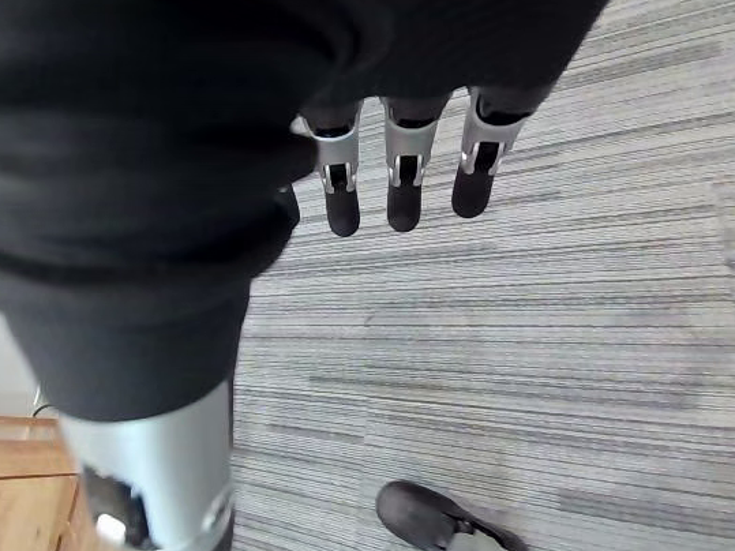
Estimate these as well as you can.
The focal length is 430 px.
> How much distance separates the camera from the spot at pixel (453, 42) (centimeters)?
7.5 cm.
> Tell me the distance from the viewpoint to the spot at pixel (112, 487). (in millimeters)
Close to 52 mm.
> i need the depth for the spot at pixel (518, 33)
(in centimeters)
It's roughly 7.5 cm from the lens.
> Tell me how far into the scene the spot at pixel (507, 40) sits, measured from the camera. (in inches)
3.0 in or so.
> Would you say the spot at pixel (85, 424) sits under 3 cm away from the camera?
no
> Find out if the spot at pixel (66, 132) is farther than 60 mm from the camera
no
